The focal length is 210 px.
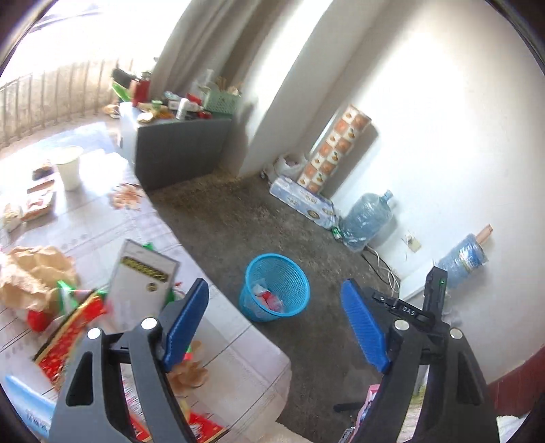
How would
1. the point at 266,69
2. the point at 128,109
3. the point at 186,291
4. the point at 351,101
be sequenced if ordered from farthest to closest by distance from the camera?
1. the point at 351,101
2. the point at 266,69
3. the point at 128,109
4. the point at 186,291

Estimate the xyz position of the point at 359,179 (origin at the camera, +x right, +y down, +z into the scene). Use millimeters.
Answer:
(655, -377, 1458)

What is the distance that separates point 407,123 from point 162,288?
5.156 feet

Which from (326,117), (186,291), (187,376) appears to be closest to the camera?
(187,376)

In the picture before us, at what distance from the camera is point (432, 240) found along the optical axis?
124.4 cm

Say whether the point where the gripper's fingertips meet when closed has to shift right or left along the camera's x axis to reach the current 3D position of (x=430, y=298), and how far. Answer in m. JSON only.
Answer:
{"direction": "right", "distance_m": 0.254}

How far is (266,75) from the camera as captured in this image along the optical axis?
3.125ft

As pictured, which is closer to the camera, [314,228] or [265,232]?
[265,232]

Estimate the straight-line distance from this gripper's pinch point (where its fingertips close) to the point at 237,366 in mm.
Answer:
228

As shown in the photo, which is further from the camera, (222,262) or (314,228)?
(314,228)

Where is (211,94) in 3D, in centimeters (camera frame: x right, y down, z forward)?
(-31.7, -70.2, 89.4)

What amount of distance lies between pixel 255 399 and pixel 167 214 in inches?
36.48

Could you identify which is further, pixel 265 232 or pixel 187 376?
pixel 265 232

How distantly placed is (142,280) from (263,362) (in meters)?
0.221

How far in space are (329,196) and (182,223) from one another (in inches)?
45.90

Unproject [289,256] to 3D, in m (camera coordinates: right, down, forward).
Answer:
(0.095, 0.150, 1.146)

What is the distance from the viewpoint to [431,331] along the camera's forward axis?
0.214 metres

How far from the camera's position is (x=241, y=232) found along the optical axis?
43.48 inches

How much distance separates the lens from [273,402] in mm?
256

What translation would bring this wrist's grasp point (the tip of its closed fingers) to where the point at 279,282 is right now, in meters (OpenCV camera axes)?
(0.030, 0.197, 0.760)

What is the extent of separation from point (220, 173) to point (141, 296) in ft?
4.093

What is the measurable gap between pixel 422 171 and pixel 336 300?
1059 millimetres

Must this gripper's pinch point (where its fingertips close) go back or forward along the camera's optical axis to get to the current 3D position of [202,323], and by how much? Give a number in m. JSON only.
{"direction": "forward", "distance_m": 0.160}

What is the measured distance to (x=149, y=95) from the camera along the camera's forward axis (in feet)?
2.573

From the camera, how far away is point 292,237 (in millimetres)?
1259

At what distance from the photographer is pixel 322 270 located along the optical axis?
118.5 centimetres

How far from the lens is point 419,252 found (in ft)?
4.400
